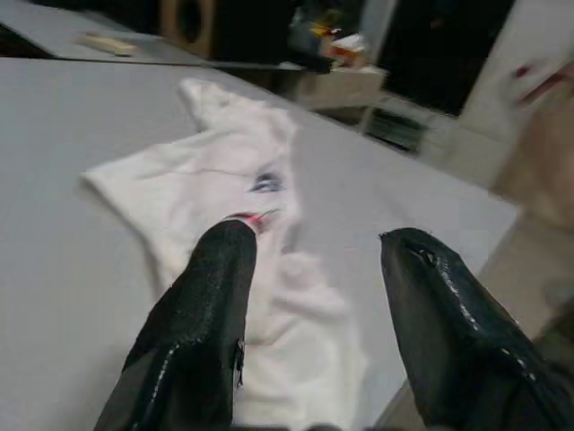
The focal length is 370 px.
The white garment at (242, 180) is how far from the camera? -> It's about 0.341 meters away.
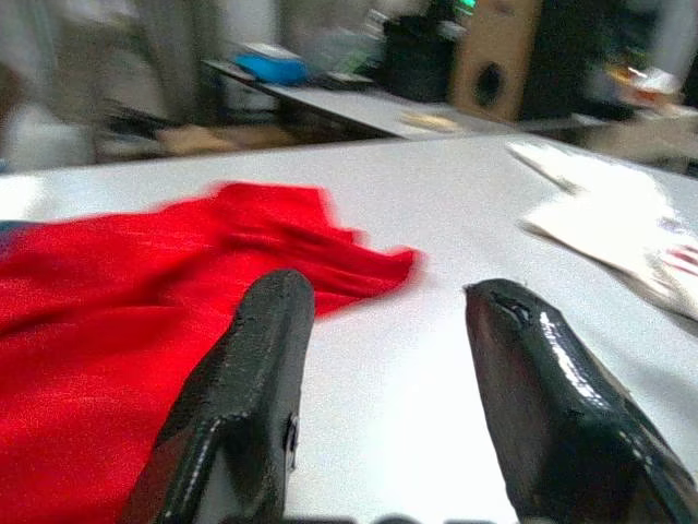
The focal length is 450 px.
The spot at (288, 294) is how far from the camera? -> It's about 0.081 meters away.
